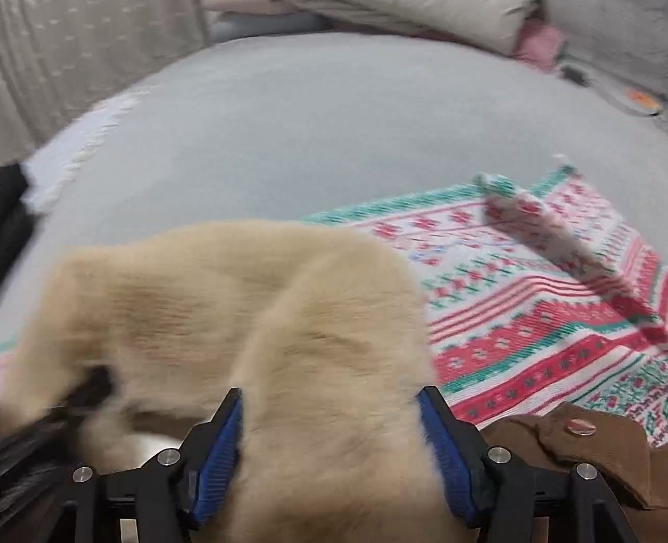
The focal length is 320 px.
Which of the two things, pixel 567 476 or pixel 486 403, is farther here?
pixel 486 403

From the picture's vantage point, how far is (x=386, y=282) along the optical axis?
129mm

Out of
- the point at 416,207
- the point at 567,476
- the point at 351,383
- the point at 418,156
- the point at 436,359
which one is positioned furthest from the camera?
the point at 418,156

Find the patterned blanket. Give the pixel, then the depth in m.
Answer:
(567, 320), 0.135 m

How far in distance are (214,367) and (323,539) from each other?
0.260ft

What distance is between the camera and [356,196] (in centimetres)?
22.1

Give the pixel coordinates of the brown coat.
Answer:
(645,491)

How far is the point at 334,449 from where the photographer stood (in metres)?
0.086

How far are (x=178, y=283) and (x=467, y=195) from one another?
190mm

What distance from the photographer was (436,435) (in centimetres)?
8.4

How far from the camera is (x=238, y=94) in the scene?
1.411 feet

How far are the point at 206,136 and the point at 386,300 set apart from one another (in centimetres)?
32.4

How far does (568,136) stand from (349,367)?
396mm

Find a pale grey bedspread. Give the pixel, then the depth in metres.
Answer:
(334, 128), 0.301 metres

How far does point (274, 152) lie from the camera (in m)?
0.281

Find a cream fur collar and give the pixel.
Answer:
(323, 362)

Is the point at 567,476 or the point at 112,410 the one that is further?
the point at 112,410

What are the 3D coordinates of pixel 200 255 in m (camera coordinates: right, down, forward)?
(-0.061, -0.008, 0.139)

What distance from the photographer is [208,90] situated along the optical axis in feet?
1.595

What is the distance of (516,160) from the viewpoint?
247 millimetres

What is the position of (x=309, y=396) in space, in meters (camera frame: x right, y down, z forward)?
(-0.008, 0.041, 0.099)
